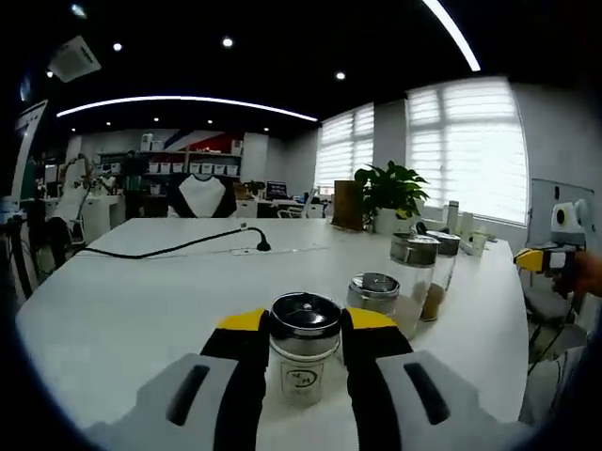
**So which is further, the spot at pixel [444, 305] or the spot at pixel [232, 227]?**
The spot at pixel [232, 227].

**Using depth, how far is the potted plant near [390, 193] from the spot at pixel [176, 243]?**
Approximately 87.6 centimeters.

**What distance is there between the spot at pixel [232, 227] and the spot at pixel [285, 207]?**
Approximately 242.5 centimeters.

**Say the depth of the potted plant near [390, 193].**
Approximately 86.3 centimeters.

